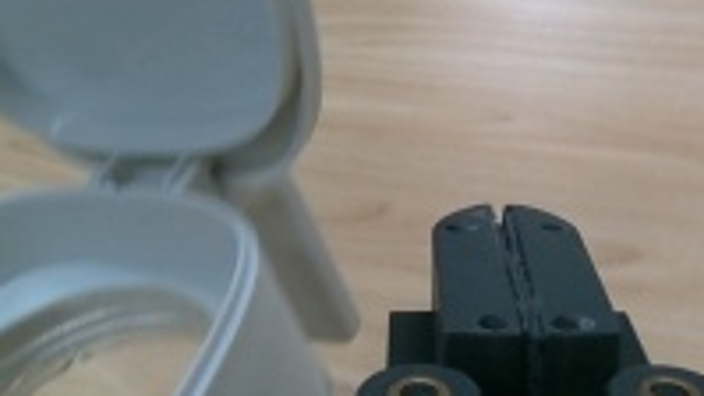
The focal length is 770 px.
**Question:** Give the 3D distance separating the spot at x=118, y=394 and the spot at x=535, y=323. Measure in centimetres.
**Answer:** 19.5

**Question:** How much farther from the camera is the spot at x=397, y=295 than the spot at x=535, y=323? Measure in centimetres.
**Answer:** 16.5

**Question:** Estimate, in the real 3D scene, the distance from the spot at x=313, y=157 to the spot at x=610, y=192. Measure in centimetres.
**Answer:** 12.2

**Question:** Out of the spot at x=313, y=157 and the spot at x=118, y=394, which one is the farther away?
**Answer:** spot at x=313, y=157

